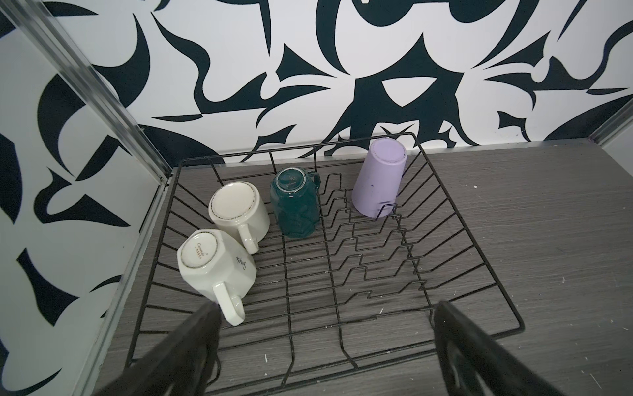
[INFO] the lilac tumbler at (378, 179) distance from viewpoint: 37.6 cm
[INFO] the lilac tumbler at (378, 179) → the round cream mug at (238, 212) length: 23.3 cm
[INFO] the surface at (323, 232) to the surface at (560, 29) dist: 58.6 cm
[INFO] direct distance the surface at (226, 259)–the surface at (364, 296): 22.9 cm
